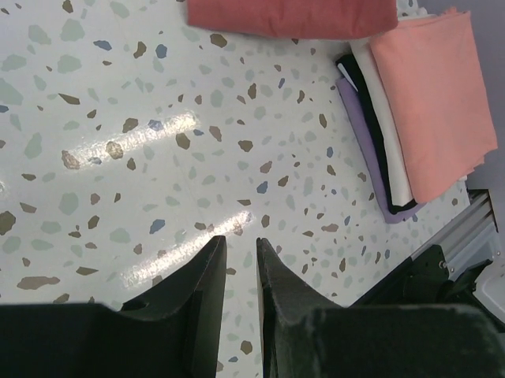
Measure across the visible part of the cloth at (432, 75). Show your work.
Real size ≈ 22.7 cm
Opposite edges: (417, 20), (461, 176)
Size in pixels = √((461 − 417)² + (176 − 20)²) = 162 px
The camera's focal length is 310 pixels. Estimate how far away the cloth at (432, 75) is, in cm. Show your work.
Distance from the camera = focal length × real size ÷ size in pixels = 310 × 22.7 ÷ 162 = 43.4 cm
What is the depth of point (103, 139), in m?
0.30
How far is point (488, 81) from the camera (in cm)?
54.4
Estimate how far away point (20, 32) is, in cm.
27.3
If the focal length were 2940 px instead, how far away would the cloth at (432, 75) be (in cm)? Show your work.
Distance from the camera = focal length × real size ÷ size in pixels = 2940 × 22.7 ÷ 162 = 412.0 cm
